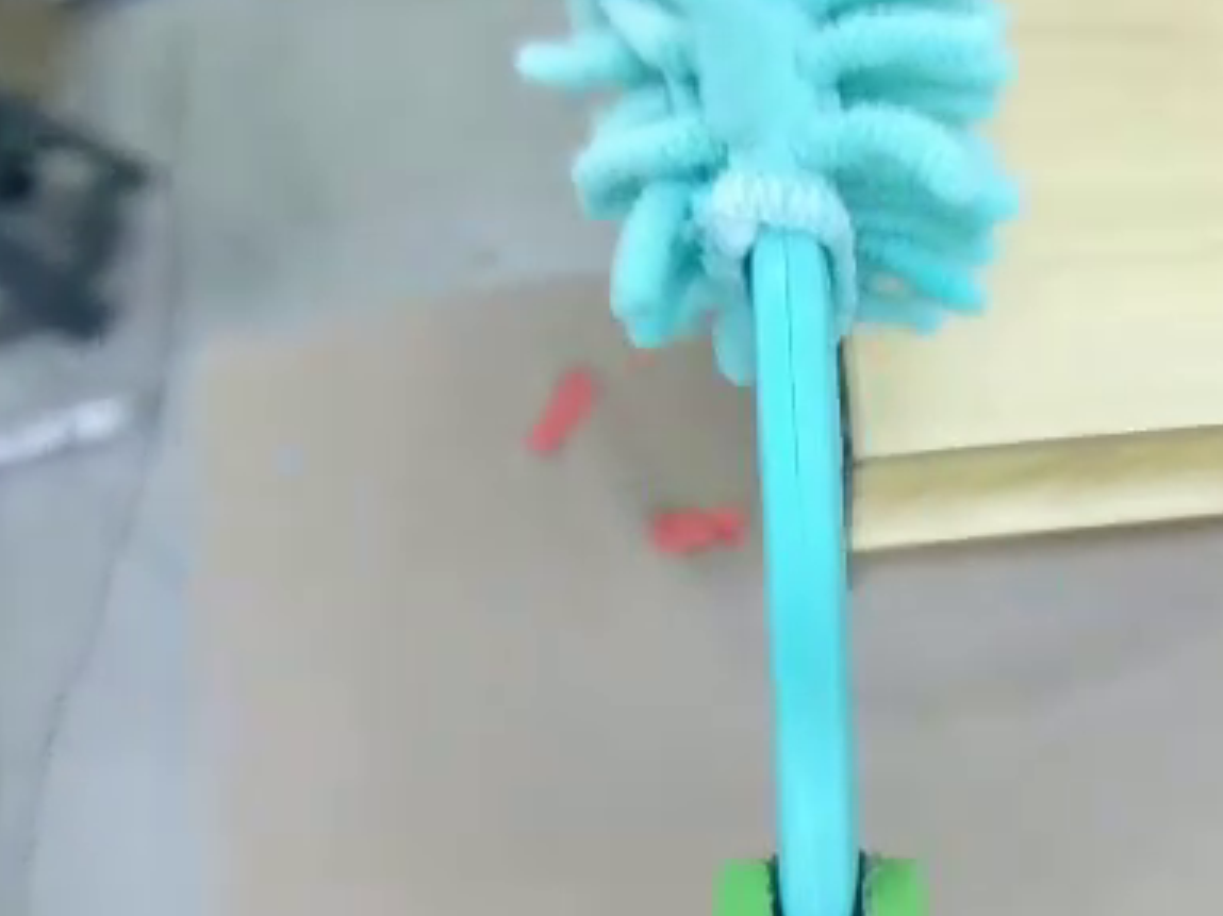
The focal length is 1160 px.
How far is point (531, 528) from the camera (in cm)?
65.4
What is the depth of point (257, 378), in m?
0.68
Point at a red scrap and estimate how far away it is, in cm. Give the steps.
Pixel: (576, 394)
Opposite edges: (542, 454), (586, 372)
Size in the image = sqrt((586 - 542)^2 + (454 - 372)^2) = 93 px
Actual size: about 5.4 cm
Distance = focal length * actual size / size in the image = 1160 * 5.4 / 93 = 67.4 cm
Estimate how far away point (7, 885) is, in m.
1.56
